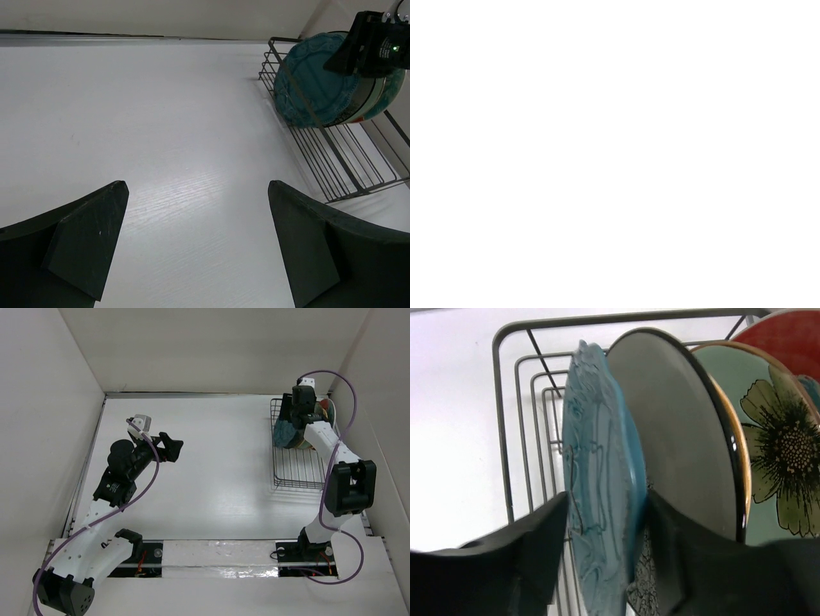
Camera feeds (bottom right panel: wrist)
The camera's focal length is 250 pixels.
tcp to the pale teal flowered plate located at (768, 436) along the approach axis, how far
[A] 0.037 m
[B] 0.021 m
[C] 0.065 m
[A] 0.037 m
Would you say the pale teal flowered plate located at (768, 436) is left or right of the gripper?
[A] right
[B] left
[A] right
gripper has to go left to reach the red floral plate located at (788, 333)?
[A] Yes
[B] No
[B] No
